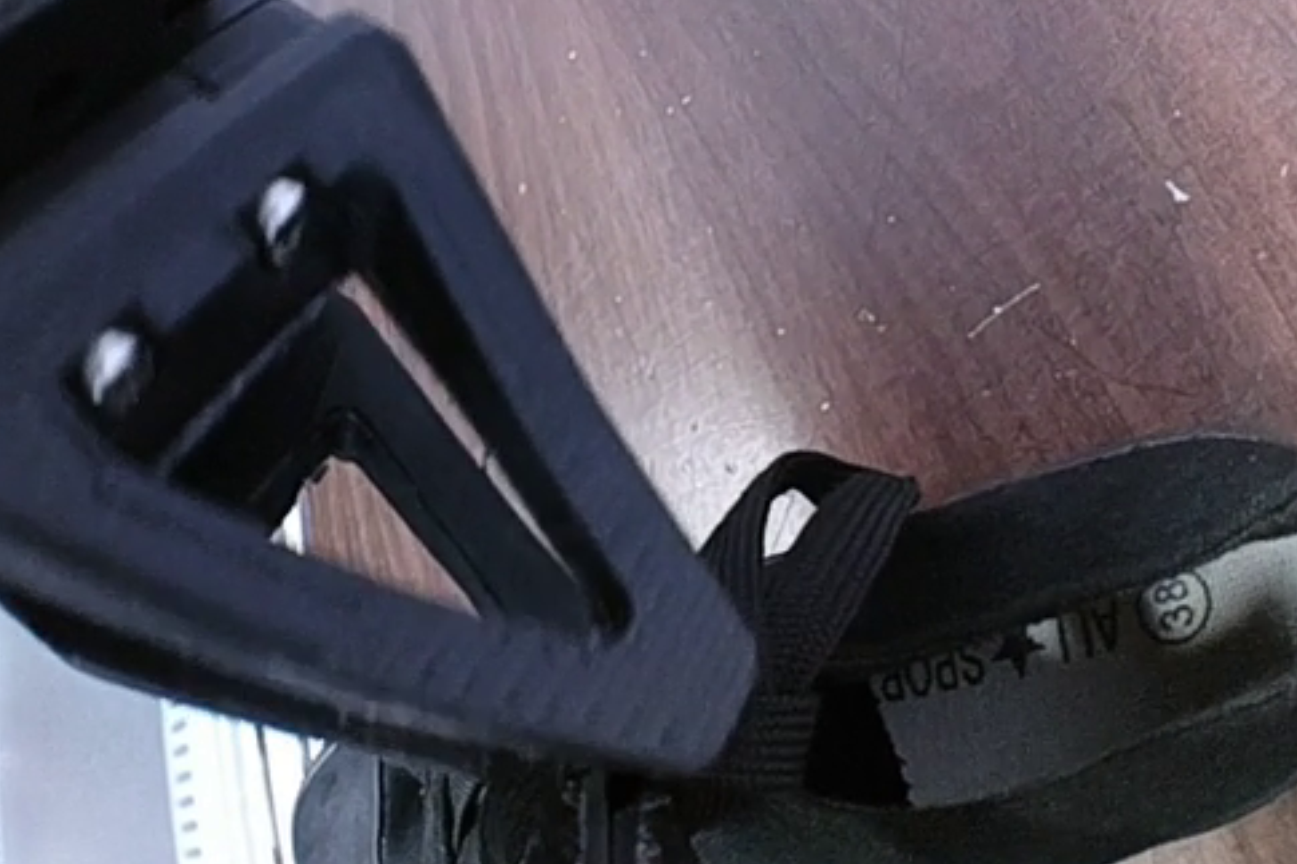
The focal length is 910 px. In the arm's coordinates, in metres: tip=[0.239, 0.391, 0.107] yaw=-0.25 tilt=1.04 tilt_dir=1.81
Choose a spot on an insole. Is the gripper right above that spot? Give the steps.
Insole: at (1001, 712)
Spot straight below the gripper: (730, 802)
Error right in the image: about 0.024 m
Error up in the image: about 0.009 m
Image right, in the arm's axes = (cos(yaw), sin(yaw)) = (cos(-0.25), sin(-0.25)) = (0.969, -0.247)
Image up, in the arm's axes = (-sin(yaw), cos(yaw)) = (0.247, 0.969)
Move = error right * image right + error up * image up = 0.024 * (0.969, -0.247) + 0.009 * (0.247, 0.969) = (0.025, 0.003) m
New position = tip + move = (0.239, 0.391) + (0.025, 0.003) = (0.264, 0.394) m
Distance to move = sqrt(0.025^2 + 0.003^2) = 0.025 m
Lined up (within 0.02 m)? 0.025 >= 0.02, so no
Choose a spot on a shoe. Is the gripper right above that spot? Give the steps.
Shoe: at (1044, 678)
Spot straight below the gripper: (730, 802)
Error right in the image: about 0.034 m
Error up in the image: about 0.014 m
Image right, in the arm's axes = (cos(yaw), sin(yaw)) = (cos(-0.25), sin(-0.25)) = (0.969, -0.247)
Image up, in the arm's axes = (-sin(yaw), cos(yaw)) = (0.247, 0.969)
Move = error right * image right + error up * image up = 0.034 * (0.969, -0.247) + 0.014 * (0.247, 0.969) = (0.036, 0.005) m
New position = tip + move = (0.239, 0.391) + (0.036, 0.005) = (0.275, 0.396) m
Distance to move = sqrt(0.036^2 + 0.005^2) = 0.036 m
Lined up (within 0.02 m)? 0.036 >= 0.02, so no
